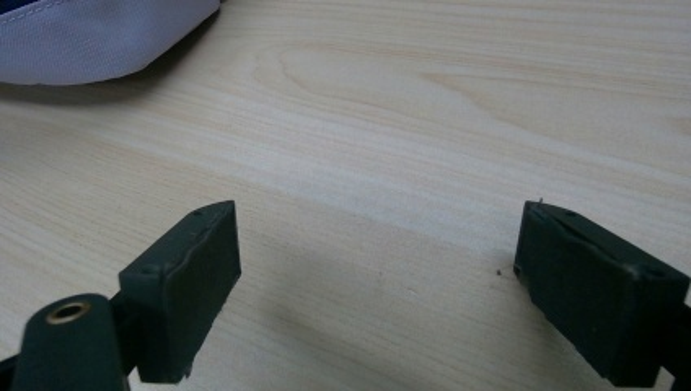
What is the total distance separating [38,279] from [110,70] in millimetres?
93

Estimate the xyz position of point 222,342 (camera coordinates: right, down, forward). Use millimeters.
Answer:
(-38, 46, 109)

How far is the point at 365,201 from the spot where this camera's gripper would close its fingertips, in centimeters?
1.4

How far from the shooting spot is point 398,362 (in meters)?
0.10

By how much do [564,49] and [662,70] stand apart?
0.03m

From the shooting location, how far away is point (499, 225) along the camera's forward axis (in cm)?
11.4

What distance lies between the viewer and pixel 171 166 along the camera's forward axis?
0.487 feet

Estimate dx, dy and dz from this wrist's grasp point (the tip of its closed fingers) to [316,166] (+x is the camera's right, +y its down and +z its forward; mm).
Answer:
(-20, -17, 24)

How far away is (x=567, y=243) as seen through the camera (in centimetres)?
7.2

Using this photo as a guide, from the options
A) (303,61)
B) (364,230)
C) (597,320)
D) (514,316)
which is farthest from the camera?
(303,61)

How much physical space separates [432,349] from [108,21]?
0.18m

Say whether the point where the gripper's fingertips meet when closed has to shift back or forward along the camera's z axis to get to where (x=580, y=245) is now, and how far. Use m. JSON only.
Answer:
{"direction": "back", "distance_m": 0.044}

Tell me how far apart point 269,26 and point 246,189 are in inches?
4.01

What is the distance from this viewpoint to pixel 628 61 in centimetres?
13.9

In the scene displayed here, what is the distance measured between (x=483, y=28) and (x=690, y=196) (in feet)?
0.34

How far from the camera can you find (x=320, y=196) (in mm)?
130

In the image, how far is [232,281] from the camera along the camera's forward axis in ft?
0.28

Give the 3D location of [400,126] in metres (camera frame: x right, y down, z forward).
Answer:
(0.022, -0.027, 0.140)

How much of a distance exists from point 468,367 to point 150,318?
80 millimetres

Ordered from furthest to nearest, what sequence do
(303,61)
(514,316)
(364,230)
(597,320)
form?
(303,61)
(364,230)
(514,316)
(597,320)

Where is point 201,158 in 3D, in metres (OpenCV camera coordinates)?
(-0.060, -0.015, 0.148)

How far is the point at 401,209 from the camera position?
12.2cm

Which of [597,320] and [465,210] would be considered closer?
[597,320]

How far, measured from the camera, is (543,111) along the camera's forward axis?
0.13 meters

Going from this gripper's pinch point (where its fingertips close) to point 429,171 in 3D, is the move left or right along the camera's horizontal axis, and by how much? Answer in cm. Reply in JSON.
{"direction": "right", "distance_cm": 2.2}

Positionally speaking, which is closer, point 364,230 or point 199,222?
point 199,222

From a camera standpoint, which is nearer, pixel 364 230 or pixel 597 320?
pixel 597 320
